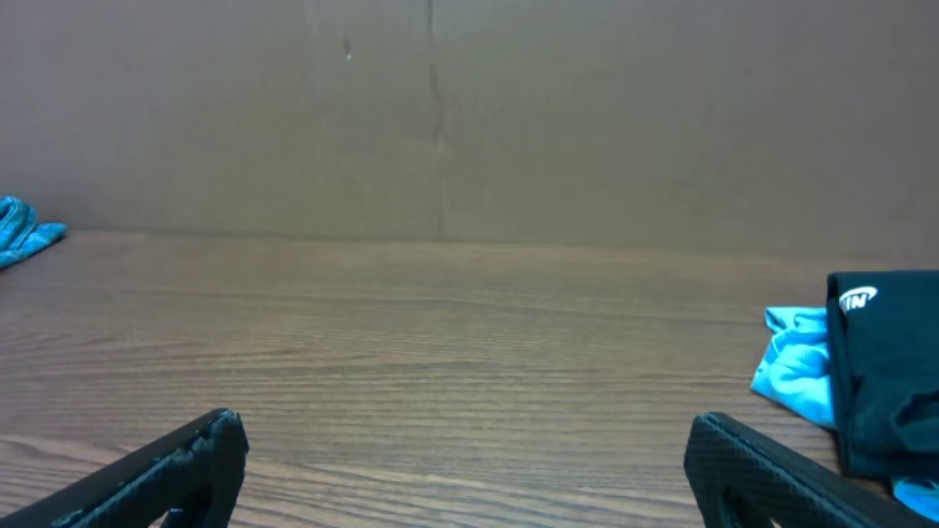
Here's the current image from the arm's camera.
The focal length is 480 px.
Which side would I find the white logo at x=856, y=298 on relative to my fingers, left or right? right
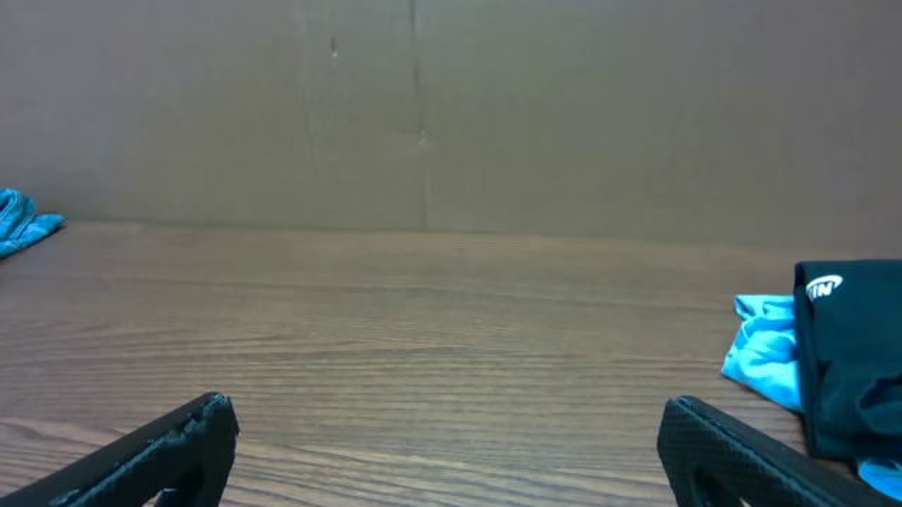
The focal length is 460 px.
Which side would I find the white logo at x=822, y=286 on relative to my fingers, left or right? right
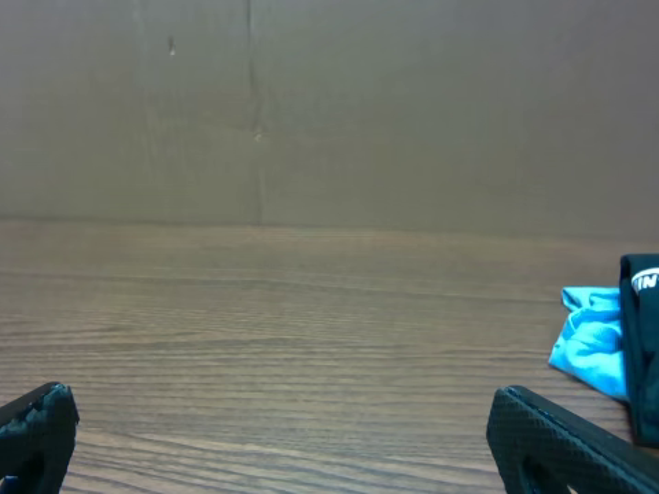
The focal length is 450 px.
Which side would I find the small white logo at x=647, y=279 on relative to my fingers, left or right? right
